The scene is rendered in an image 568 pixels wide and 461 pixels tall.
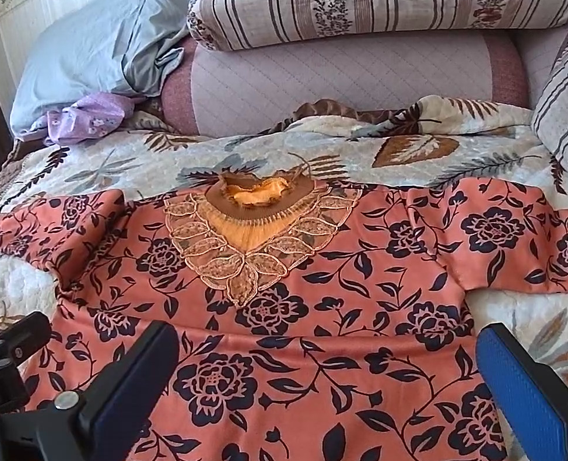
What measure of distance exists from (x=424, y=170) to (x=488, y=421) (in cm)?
39.3

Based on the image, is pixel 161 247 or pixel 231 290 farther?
pixel 161 247

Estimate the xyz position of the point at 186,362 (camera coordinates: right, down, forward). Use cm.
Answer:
(-9.1, 12.1, 30.8)

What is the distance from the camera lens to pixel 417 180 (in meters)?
0.50

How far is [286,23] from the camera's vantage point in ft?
1.83

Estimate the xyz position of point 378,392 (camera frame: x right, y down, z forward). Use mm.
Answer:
(75, 134, 266)

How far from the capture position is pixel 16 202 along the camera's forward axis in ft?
2.07

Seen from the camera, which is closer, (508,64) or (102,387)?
(102,387)

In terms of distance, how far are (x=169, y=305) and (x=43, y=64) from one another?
91.1 cm

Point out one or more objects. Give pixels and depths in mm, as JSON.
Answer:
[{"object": "pink cushion", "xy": [348, 87], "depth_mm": 643}]

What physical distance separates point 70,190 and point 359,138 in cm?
57.1

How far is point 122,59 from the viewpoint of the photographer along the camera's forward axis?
0.69 metres

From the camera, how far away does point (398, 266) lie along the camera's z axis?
379 mm

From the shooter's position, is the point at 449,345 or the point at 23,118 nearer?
the point at 449,345

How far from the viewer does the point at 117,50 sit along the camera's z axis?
27.75 inches

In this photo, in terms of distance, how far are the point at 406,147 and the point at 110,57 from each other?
2.264 ft

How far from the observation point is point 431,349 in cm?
28.0

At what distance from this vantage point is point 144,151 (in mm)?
695
